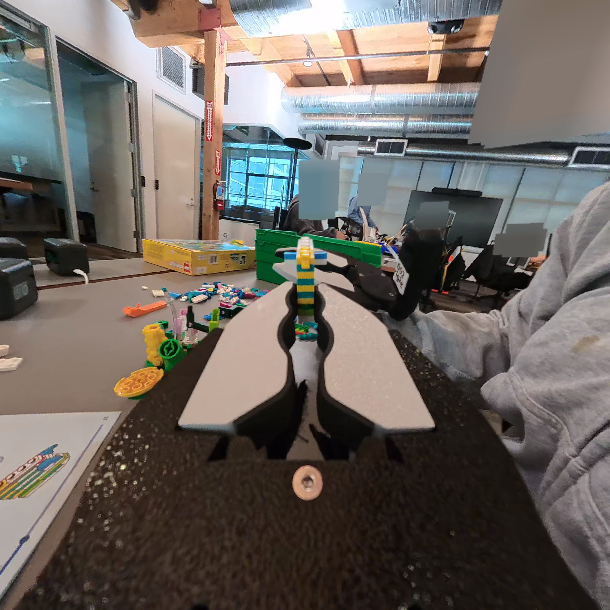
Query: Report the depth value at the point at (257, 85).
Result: 435.1 cm
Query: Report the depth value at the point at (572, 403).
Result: 16.4 cm
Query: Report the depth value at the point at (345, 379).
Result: 7.5 cm
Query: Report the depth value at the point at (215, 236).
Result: 383.2 cm
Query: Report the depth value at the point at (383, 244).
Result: 255.6 cm
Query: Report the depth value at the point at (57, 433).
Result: 17.3 cm
